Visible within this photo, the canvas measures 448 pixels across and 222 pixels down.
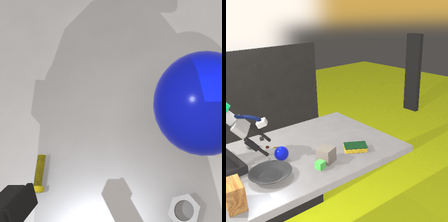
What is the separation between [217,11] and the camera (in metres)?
0.177

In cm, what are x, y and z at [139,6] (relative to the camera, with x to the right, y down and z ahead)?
(2.5, -8.9, 20.4)

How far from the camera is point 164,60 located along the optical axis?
17.4 cm

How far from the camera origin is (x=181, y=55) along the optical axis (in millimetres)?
171

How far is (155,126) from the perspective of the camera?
0.515ft

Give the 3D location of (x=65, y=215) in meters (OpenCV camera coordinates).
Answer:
(-0.026, 0.064, 0.154)

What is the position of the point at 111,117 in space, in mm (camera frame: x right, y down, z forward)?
(2, 5, 170)

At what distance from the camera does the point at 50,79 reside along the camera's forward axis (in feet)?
0.658

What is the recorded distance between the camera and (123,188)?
0.148m

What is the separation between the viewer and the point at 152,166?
0.147 m

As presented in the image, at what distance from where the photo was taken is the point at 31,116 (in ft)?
0.629

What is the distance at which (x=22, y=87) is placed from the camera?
20.6 centimetres
